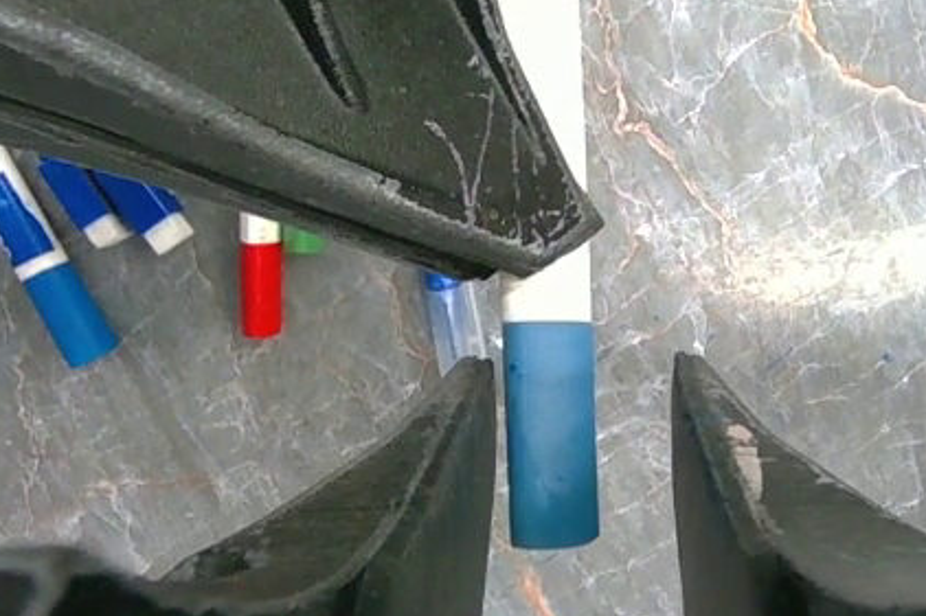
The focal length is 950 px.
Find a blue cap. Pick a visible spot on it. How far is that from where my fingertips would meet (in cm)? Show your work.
Where the fingertips would meet: at (581, 378), depth ≈ 14.9 cm
Blue cap: at (84, 338), depth ≈ 28.9 cm
Forward = object depth - fingertip depth = 28.9 - 14.9 = 14.0 cm
Right of the fingertips ≈ -15.4 cm
Down from the fingertips ≈ 0.6 cm
Straight-line distance = sqrt(forward^2 + right^2 + down^2) = sqrt(14.0^2 + (-15.4)^2 + 0.6^2) = 20.8 cm
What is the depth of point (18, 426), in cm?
30.4
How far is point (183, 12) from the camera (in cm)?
9.6
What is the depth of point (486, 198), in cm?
12.1
